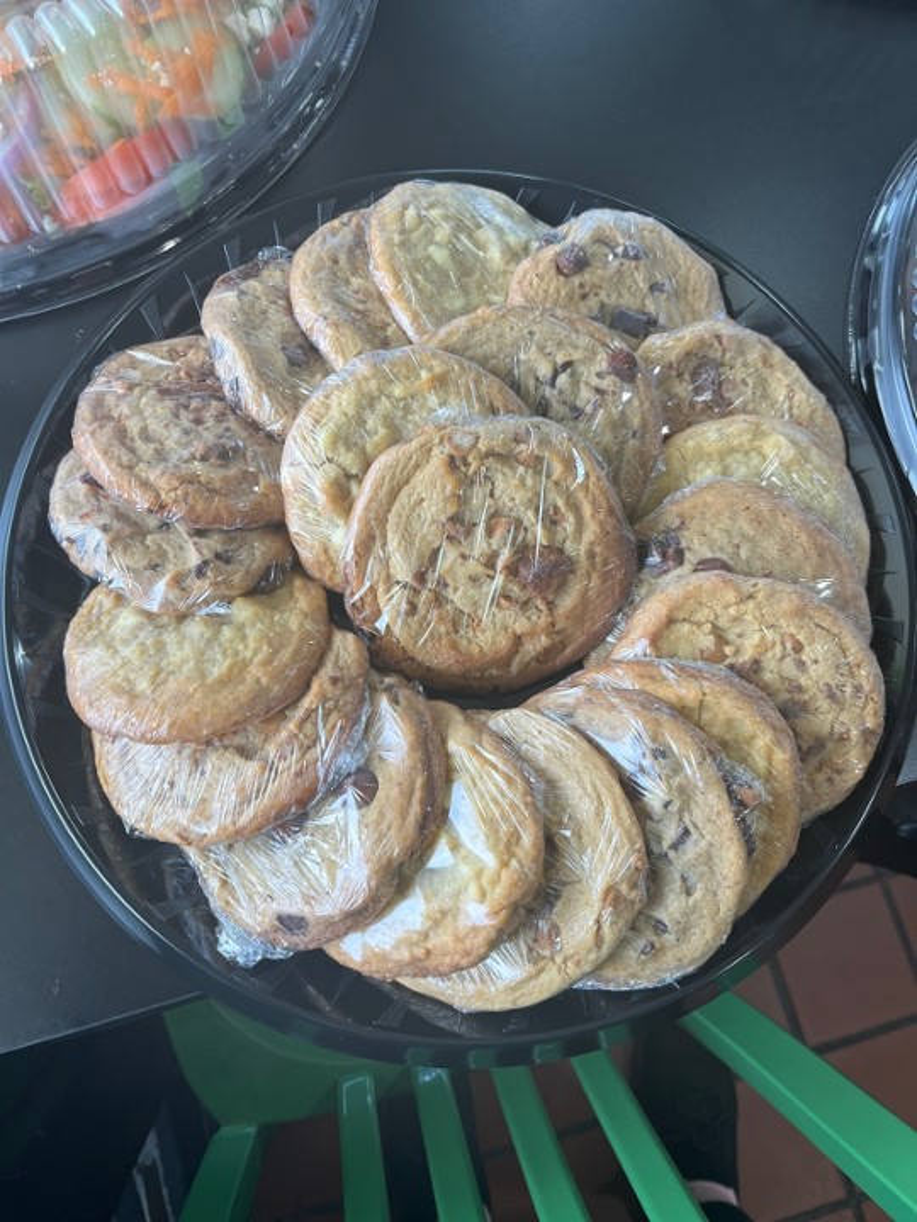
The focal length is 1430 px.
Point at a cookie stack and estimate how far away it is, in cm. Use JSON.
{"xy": [464, 581], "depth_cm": 50.4}
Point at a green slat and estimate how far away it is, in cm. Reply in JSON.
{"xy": [539, 1148], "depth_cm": 61.5}
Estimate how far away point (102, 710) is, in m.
0.49
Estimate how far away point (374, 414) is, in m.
0.50
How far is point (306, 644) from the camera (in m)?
0.49
